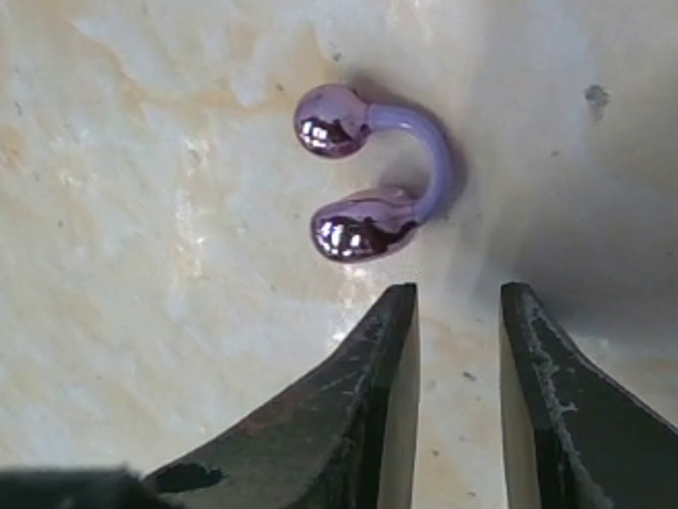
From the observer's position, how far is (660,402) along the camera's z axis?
13.9 cm

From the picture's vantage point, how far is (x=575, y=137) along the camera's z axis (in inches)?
5.01

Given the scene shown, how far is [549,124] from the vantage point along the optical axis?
0.424ft

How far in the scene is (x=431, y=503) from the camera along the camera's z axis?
0.631 feet

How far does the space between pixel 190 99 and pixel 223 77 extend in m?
0.01

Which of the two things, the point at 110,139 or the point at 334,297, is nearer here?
the point at 334,297

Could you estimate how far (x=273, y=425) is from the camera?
0.09 metres

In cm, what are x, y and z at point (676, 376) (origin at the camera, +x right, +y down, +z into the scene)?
(5.3, 1.9, 13.5)

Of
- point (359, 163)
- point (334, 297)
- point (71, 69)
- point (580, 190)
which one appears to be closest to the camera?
point (580, 190)

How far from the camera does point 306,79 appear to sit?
0.523 ft

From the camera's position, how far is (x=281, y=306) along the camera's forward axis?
0.20 metres

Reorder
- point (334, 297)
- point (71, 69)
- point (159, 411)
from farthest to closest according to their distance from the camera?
point (159, 411)
point (71, 69)
point (334, 297)

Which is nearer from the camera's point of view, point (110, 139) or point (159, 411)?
point (110, 139)

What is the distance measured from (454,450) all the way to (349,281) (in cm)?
4.0

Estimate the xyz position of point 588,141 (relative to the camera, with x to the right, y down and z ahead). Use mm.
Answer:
(36, -16, 126)

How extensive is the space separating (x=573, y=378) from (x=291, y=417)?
1.25 inches

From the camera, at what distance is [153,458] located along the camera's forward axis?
0.27m

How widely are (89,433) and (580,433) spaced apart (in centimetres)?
23.2

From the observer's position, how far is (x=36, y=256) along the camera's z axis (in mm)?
261

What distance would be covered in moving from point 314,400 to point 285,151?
0.275 ft

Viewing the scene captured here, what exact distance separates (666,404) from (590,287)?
2.3cm

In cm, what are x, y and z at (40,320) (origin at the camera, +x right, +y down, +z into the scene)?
(-8.5, 1.8, 27.8)

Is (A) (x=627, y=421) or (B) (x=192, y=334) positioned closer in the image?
(A) (x=627, y=421)
